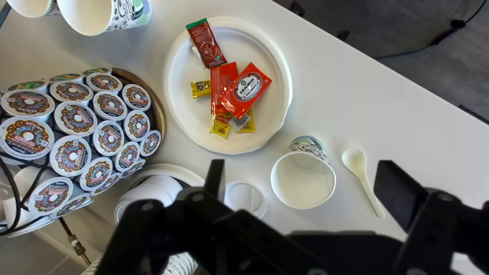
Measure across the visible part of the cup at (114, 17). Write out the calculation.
Actual size ≈ 12.5 cm
Edges: (64, 17), (150, 17)
Apparent size = 150 − 64 = 86 px
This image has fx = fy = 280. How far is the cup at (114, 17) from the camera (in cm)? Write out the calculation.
Distance = focal length × actual size / apparent size = 280 × 12.5 / 86 = 40.7 cm
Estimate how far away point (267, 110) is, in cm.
47.1
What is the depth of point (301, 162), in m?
0.487
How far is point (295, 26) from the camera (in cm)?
42.1
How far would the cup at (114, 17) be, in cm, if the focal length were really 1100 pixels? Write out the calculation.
Distance = focal length × actual size / apparent size = 1100 × 12.5 / 86 = 159.9 cm
